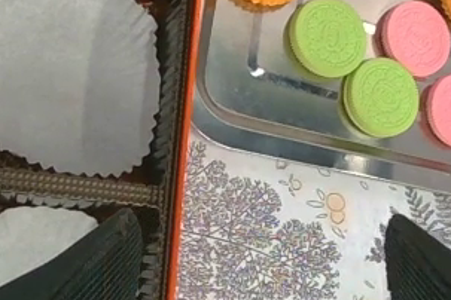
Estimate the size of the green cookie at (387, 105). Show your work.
Actual size ≈ 4.4 cm
Edges: (356, 70), (408, 128)
Size in pixels = √((408 − 356)² + (128 − 70)²) = 78 px
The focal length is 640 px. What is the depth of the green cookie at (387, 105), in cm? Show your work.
Distance from the camera = focal length × actual size ÷ size in pixels = 640 × 4.4 ÷ 78 = 36.1 cm
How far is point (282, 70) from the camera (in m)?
0.34
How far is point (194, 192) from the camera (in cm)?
31.3
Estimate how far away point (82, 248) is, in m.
0.12
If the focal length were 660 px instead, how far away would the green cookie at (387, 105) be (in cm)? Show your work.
Distance from the camera = focal length × actual size ÷ size in pixels = 660 × 4.4 ÷ 78 = 37.2 cm
